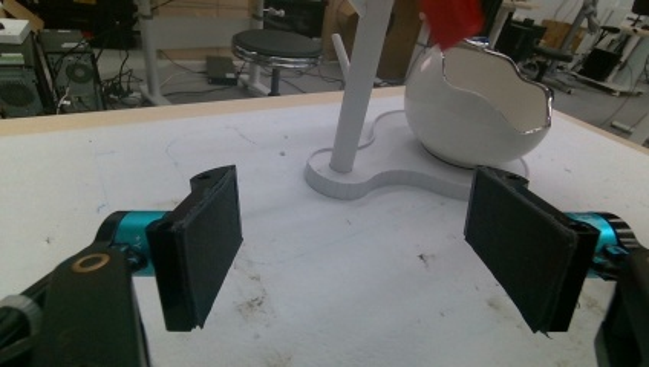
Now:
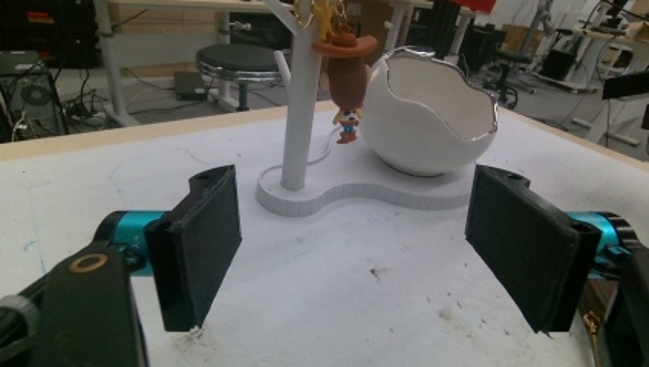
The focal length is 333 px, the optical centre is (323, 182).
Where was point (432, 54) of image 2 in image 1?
[486, 44]
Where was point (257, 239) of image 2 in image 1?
[308, 218]
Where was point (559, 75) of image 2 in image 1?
[600, 76]
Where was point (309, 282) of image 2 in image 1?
[360, 262]
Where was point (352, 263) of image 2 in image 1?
[401, 248]
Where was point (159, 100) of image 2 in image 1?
[191, 83]
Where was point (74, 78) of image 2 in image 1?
[114, 58]
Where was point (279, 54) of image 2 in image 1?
[336, 38]
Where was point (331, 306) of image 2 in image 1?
[382, 286]
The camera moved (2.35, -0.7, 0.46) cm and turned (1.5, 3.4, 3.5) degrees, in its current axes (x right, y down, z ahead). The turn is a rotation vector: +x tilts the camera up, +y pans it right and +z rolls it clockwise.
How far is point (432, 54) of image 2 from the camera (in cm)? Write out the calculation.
Same point in image 1: (486, 44)
Lens distortion: small
Without the rotation = (486, 44) rotated by (-1.5, -3.4, -3.5) degrees = (453, 49)
Disparity in x = 453 - 432 = 21 px
Pixels from centre = 453 - 323 = 130 px
Depth = (focal length × move right - pixels from centre × move ahead) / disparity = (333 × 2.35 - 130 × 0.46) / 21 = (782.55 - 59.8) / 21 = 722.75 / 21 = 34.4 cm
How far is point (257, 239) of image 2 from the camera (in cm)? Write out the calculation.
Same point in image 1: (308, 218)
Lens distortion: small
Without the rotation = (308, 218) rotated by (-1.5, -3.4, -3.5) degrees = (291, 228)
Disparity in x = 291 - 257 = 34 px
Pixels from centre = 291 - 323 = -32 px
Depth = (focal length × move right - pixels from centre × move ahead) / disparity = (333 × 2.35 - (-32) × 0.46) / 34 = (782.55 - (-14.72)) / 34 = 797.27 / 34 = 23.4 cm
